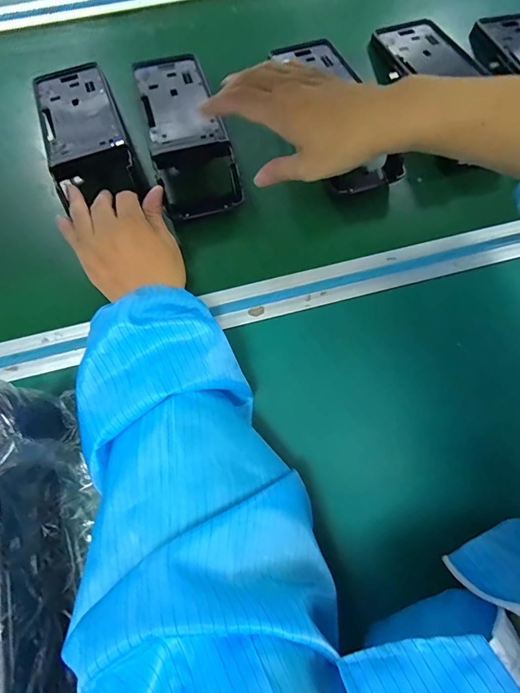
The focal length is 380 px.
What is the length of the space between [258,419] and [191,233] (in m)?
0.205

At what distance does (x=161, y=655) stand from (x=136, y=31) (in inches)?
24.31

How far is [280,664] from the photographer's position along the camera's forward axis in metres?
0.179

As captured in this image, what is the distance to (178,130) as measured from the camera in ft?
1.264

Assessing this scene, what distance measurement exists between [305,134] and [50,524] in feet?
1.178

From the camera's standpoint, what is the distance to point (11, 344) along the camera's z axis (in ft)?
1.164

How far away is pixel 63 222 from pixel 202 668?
361 mm

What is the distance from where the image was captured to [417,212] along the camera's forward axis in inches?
16.19

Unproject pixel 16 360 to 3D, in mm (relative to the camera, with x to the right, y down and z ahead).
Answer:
(-227, 13, 351)

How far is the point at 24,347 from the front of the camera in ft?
1.161

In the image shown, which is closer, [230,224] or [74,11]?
[230,224]

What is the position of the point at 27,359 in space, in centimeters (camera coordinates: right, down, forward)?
(-21.7, 1.2, 35.2)

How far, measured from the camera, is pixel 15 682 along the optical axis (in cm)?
22.3

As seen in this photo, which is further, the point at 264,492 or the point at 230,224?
the point at 230,224

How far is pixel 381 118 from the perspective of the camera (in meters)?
0.264

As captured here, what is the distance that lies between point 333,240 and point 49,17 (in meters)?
0.454

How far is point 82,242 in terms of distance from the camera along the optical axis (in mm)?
340

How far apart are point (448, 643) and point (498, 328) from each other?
0.978 feet

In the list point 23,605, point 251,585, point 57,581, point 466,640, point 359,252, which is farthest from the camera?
point 359,252

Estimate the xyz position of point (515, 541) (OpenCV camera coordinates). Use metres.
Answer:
(0.168, 0.128, 0.247)

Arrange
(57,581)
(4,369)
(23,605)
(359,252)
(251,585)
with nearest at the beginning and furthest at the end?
(251,585), (23,605), (57,581), (4,369), (359,252)

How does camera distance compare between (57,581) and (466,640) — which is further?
(57,581)

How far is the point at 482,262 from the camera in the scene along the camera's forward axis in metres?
0.380
